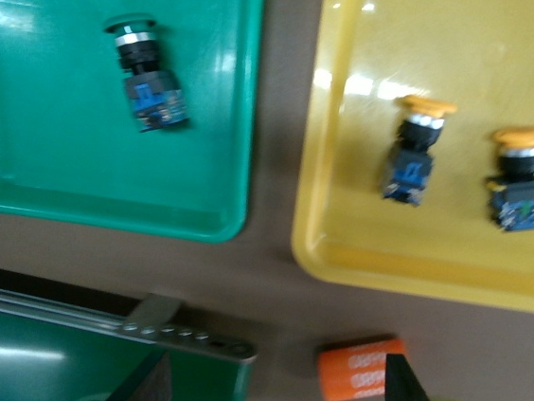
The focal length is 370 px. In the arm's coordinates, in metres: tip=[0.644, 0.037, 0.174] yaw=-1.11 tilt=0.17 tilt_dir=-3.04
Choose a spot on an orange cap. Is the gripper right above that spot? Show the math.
Orange cap: at (352, 372)
Spot straight below the gripper: (301, 251)
Error right in the picture ≈ 0.045 m
Error up in the picture ≈ -0.114 m
Picture right, in the arm's axes = (cos(yaw), sin(yaw)) = (cos(-1.11), sin(-1.11)) = (0.445, -0.896)
Picture up, in the arm's axes = (-sin(yaw), cos(yaw)) = (0.896, 0.445)
Move = error right × picture right + error up × picture up = 0.045 × (0.445, -0.896) + (-0.114) × (0.896, 0.445) = (-0.082, -0.091) m
New position = tip + move = (0.644, 0.037) + (-0.082, -0.091) = (0.562, -0.054) m
Length of the move = √((-0.082)² + (-0.091)²) = 0.122 m
Lined up (within 0.02 m)? 0.122 ≥ 0.02, so no
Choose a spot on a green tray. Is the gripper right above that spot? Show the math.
Green tray: at (79, 163)
Spot straight below the gripper: (301, 251)
Error right in the picture ≈ -0.198 m
Error up in the picture ≈ 0.073 m
Picture right, in the arm's axes = (cos(yaw), sin(yaw)) = (cos(-1.11), sin(-1.11)) = (0.445, -0.896)
Picture up, in the arm's axes = (-sin(yaw), cos(yaw)) = (0.896, 0.445)
Move = error right × picture right + error up × picture up = -0.198 × (0.445, -0.896) + 0.073 × (0.896, 0.445) = (-0.023, 0.210) m
New position = tip + move = (0.644, 0.037) + (-0.023, 0.210) = (0.621, 0.247) m
Length of the move = √((-0.023)² + 0.210²) = 0.211 m
Lined up (within 0.02 m)? 0.211 ≥ 0.02, so no
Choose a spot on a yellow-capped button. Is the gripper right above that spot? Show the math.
Yellow-capped button: at (526, 136)
Spot straight below the gripper: (301, 251)
Error right in the picture ≈ 0.173 m
Error up in the picture ≈ 0.093 m
Picture right, in the arm's axes = (cos(yaw), sin(yaw)) = (cos(-1.11), sin(-1.11)) = (0.445, -0.896)
Picture up, in the arm's axes = (-sin(yaw), cos(yaw)) = (0.896, 0.445)
Move = error right × picture right + error up × picture up = 0.173 × (0.445, -0.896) + 0.093 × (0.896, 0.445) = (0.160, -0.114) m
New position = tip + move = (0.644, 0.037) + (0.160, -0.114) = (0.804, -0.077) m
Length of the move = √(0.160² + (-0.114)²) = 0.196 m
Lined up (within 0.02 m)? 0.196 ≥ 0.02, so no
